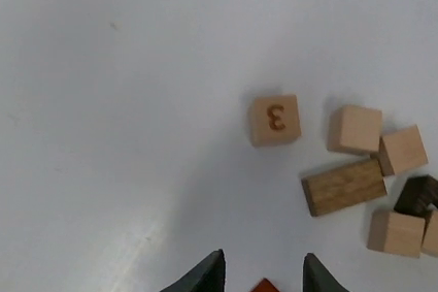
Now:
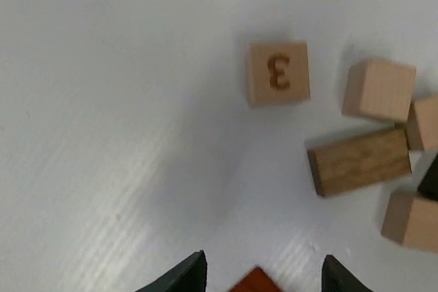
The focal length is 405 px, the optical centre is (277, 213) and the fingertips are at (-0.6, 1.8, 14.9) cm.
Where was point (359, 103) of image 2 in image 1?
[339, 140]
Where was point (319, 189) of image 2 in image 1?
[313, 210]
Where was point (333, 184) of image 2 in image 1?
[323, 205]
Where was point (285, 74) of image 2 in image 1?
[280, 119]
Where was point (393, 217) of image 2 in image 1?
[375, 230]
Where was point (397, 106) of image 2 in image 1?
[369, 140]
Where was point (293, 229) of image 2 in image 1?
[293, 245]
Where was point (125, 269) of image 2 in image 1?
[153, 283]
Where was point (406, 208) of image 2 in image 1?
[384, 221]
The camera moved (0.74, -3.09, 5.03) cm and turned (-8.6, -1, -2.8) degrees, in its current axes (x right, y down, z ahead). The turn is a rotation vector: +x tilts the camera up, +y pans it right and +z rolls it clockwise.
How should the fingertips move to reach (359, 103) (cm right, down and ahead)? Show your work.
Same point in image 1: (339, 140)
Lens distortion: small
With the camera's turn undone = (339, 140) rotated by (8.6, 1, 2.8) degrees = (354, 78)
Shift in y = 78 - 103 = -25 px
Pixels from centre = 78 - 213 = -135 px
Depth = (focal length × move down - pixels from centre × move ahead) / shift = (405 × (-3.09) - (-135) × 5.03) / (-25) = (-1251.45 - (-679.05)) / (-25) = -572.4 / (-25) = 22.9 cm
Right of the camera = (x - centre x) × depth / focal length = (359 - 277) × 22.9 / 405 = 4.6 cm
Down from the camera = (y - centre y) × depth / focal length = (103 - 213) × 22.9 / 405 = -6.2 cm
From the fingertips = (right, down, depth) - fingertips = (4.6, -6.2, 22.9) - (-0.6, 1.8, 14.9) = (5.2, -8.0, 8.0) cm
Would closing now pinch that exact spot? no
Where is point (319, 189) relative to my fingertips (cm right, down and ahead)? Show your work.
Same point in image 1: (313, 210)
Lens distortion: small
With the camera's turn undone = (313, 210) rotated by (8.6, 1, 2.8) degrees = (322, 151)
Shift in y = 151 - 189 = -38 px
Pixels from centre = 151 - 213 = -62 px
Depth = (focal length × move down - pixels from centre × move ahead) / shift = (405 × (-3.09) - (-62) × 5.03) / (-38) = (-1251.45 - (-311.86)) / (-38) = -939.59 / (-38) = 24.7 cm
Right of the camera = (x - centre x) × depth / focal length = (319 - 277) × 24.7 / 405 = 2.6 cm
Down from the camera = (y - centre y) × depth / focal length = (189 - 213) × 24.7 / 405 = -1.5 cm
From the fingertips = (right, down, depth) - fingertips = (2.6, -1.5, 24.7) - (-0.6, 1.8, 14.9) = (3.2, -3.3, 9.8) cm
Would closing now pinch that exact spot? no
